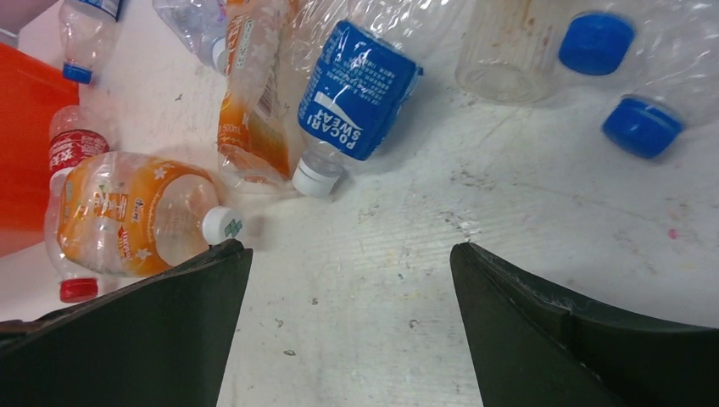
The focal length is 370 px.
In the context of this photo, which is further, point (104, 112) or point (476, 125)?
point (104, 112)

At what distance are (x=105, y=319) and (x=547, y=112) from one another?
23.7cm

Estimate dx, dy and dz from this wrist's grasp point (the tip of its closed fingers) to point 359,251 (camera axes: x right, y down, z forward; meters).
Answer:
(0.005, 0.017, 0.116)

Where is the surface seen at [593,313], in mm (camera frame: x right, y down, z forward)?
(49, 23, 76)

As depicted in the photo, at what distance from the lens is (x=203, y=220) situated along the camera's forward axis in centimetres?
27.7

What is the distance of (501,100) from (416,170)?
0.228ft

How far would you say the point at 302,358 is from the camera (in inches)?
10.71

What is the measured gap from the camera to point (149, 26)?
0.461 m

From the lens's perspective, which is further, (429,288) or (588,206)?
(429,288)

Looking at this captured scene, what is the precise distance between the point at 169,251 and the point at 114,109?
0.286m

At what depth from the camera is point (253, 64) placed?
25.2 centimetres

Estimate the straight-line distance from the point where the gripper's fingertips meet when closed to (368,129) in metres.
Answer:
0.101

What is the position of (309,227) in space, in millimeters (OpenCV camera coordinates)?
(-38, 19, 290)

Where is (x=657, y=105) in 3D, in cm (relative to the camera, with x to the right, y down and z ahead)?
(14.3, -4.6, 17.3)

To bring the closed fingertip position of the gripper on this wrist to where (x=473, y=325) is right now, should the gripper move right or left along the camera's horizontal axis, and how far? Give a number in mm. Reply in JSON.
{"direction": "right", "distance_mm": 43}

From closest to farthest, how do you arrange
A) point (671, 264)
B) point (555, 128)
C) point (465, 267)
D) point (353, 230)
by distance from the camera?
point (465, 267) → point (671, 264) → point (555, 128) → point (353, 230)

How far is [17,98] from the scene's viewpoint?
0.449 meters

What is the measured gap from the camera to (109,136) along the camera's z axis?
17.63 inches

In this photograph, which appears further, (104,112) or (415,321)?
(104,112)

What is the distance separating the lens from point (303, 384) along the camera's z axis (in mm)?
268

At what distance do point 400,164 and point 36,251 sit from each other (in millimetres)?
535

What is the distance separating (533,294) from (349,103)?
16.1 centimetres

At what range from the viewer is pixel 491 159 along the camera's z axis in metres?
0.234

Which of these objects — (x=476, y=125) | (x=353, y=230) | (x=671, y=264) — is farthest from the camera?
(x=353, y=230)

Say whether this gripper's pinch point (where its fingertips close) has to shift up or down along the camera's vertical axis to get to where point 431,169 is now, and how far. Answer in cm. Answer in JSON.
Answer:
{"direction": "up", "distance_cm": 4.1}

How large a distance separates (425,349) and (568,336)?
0.175 metres

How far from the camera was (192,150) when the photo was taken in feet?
1.233
